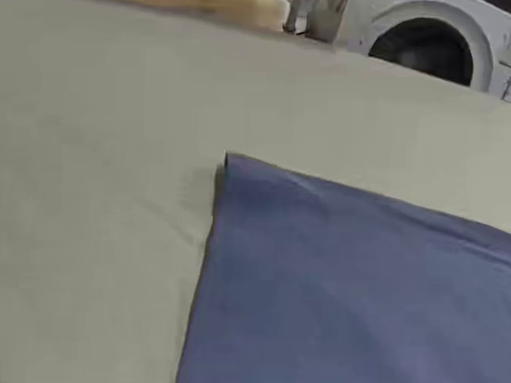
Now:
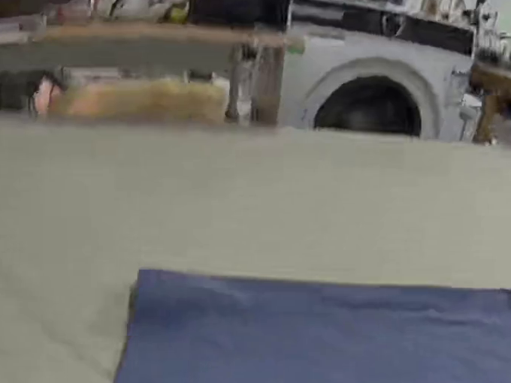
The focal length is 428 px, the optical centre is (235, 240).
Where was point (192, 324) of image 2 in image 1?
[276, 212]
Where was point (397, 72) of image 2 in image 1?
[460, 22]
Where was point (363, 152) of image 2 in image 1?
[422, 91]
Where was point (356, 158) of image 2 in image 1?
[416, 94]
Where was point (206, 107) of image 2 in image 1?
[259, 16]
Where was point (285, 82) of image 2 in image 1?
[349, 7]
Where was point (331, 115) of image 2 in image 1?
[385, 48]
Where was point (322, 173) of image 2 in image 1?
[386, 100]
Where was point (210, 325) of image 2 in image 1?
[292, 216]
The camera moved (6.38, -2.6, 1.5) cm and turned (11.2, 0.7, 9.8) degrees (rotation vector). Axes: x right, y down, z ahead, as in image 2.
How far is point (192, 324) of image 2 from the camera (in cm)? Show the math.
Same point in image 1: (276, 212)
Lens distortion: small
Corrected for the turn = (276, 212) rotated by (-11.2, -0.7, -9.8) degrees = (273, 289)
Parallax in x = 273 - 192 = 81 px
Pixels from centre = 273 - 235 = 38 px
Depth = (focal length * move right - pixels from centre * move ahead) / parallax = (428 * 6.38 - 38 * 1.5) / 81 = (2730.64 - 57) / 81 = 2673.64 / 81 = 33.0 cm
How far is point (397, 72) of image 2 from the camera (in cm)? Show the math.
Same point in image 1: (460, 22)
Lens distortion: too large to triangulate
Depth by eye ≈ 111.2 cm
